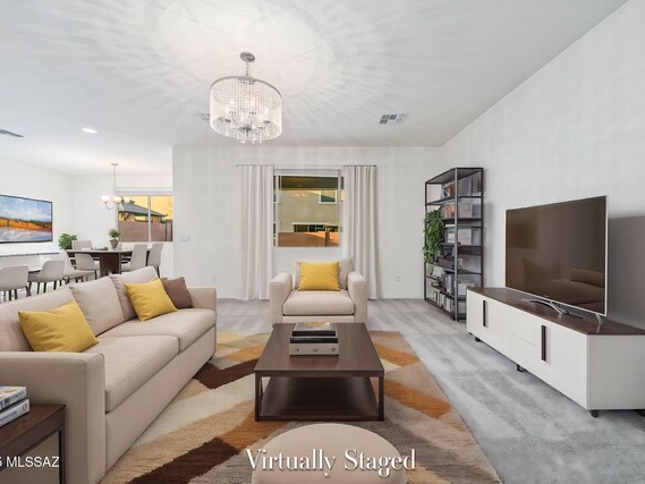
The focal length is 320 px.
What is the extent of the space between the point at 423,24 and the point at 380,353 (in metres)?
2.78

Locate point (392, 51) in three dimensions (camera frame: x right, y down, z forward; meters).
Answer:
(0.61, -1.65, 2.74)

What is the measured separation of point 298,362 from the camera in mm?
1947

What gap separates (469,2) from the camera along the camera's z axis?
2.19 meters

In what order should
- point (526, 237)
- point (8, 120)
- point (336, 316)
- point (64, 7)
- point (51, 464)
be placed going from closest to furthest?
point (51, 464), point (64, 7), point (526, 237), point (336, 316), point (8, 120)

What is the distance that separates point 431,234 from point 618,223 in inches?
99.5

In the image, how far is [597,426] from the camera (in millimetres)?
1889

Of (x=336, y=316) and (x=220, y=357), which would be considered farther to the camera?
(x=336, y=316)

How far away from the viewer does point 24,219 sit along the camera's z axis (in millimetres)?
7043

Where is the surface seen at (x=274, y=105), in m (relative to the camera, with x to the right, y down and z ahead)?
(-0.43, -1.24, 2.90)

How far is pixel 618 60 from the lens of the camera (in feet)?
7.43

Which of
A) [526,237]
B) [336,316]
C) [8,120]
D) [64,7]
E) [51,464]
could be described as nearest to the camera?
[51,464]

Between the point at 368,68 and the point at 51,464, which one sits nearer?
the point at 51,464

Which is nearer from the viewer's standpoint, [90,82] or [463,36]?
[463,36]

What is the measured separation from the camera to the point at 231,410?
2.02 metres

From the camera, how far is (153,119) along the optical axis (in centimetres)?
436

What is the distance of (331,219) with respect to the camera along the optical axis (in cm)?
577

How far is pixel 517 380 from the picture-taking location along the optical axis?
249 centimetres

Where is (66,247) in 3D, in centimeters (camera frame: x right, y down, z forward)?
(-518, 11, 642)

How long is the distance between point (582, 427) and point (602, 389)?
271 millimetres

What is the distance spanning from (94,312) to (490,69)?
3.97 meters

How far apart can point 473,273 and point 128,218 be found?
8300 millimetres

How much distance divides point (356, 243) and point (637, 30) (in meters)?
4.05
